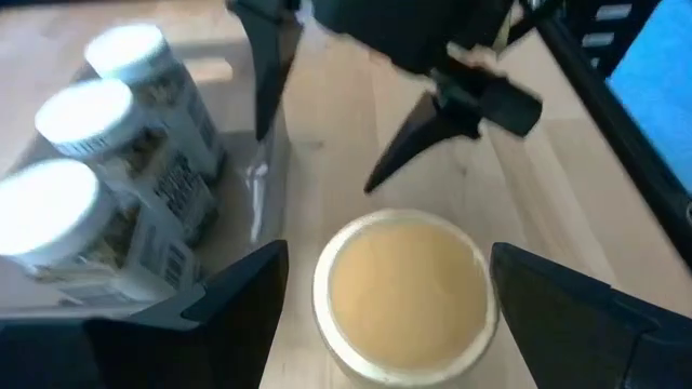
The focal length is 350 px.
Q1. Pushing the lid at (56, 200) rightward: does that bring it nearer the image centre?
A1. yes

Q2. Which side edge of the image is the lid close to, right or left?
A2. left

